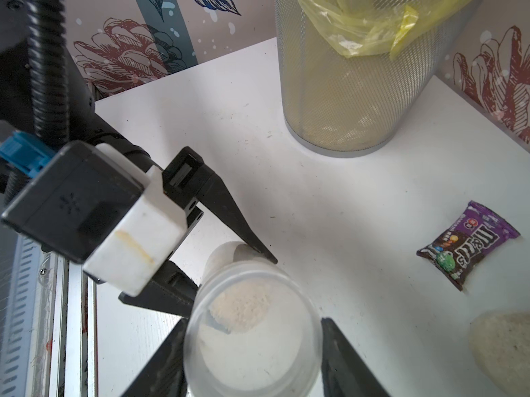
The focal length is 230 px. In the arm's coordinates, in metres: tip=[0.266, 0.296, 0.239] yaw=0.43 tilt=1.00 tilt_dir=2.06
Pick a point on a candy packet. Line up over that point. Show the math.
Candy packet: pixel (479, 231)
Going straight down, the gripper lands at: (272, 339)
Gap right in the picture ≈ 0.278 m
Gap up in the picture ≈ 0.116 m
Picture right, in the arm's axes = (cos(yaw), sin(yaw)) = (cos(0.43), sin(0.43)) = (0.909, 0.417)
Picture up, in the arm's axes = (-sin(yaw), cos(yaw)) = (-0.417, 0.909)
Move = gap right * picture right + gap up * picture up = 0.278 * (0.909, 0.417) + 0.116 * (-0.417, 0.909) = (0.204, 0.221) m
New position = tip + move = (0.266, 0.296) + (0.204, 0.221) = (0.470, 0.517) m
Distance to move = sqrt(0.204^2 + 0.221^2) = 0.301 m
Lined up before moving (within 0.02 m)? 0.301 >= 0.02, so no
